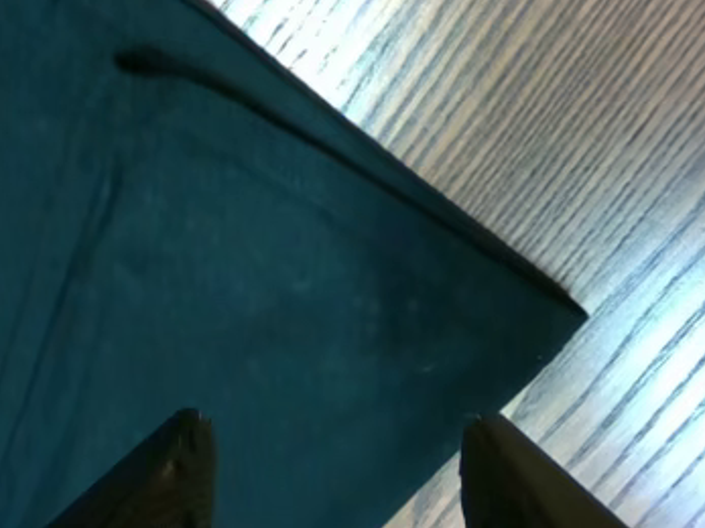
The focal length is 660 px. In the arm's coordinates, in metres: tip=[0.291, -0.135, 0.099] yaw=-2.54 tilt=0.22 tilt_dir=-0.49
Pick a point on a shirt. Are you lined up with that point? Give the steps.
Shirt: pixel (362, 299)
Going straight down, the gripper lands at: (373, 238)
Gap right in the image ≈ -0.002 m
Gap up in the image ≈ -0.019 m
Image right, in the arm's axes = (cos(yaw), sin(yaw)) = (cos(-2.54), sin(-2.54)) = (-0.824, -0.566)
Image up, in the arm's axes = (-sin(yaw), cos(yaw)) = (0.566, -0.824)
Move = gap right * image right + gap up * image up = -0.002 * (-0.824, -0.566) + (-0.019) * (0.566, -0.824) = (-0.009, 0.017) m
Goal = tip + move = (0.291, -0.135) + (-0.009, 0.017) = (0.282, -0.118) m
Length of the move = sqrt((-0.009)^2 + 0.017^2) = 0.019 m
Lined up (within 0.02 m)? 0.019 < 0.02, so yes
